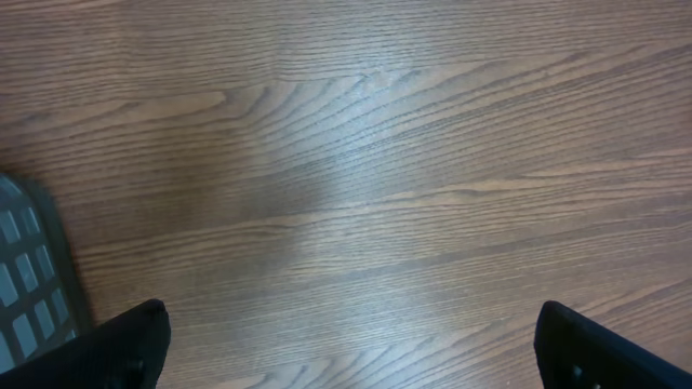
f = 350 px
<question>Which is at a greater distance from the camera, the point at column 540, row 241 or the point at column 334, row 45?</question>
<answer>point at column 540, row 241</answer>
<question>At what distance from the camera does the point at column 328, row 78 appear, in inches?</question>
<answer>13.0</answer>
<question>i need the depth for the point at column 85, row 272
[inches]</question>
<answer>12.8</answer>
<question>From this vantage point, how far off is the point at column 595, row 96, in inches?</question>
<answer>14.7</answer>
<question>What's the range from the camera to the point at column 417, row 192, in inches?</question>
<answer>14.2</answer>
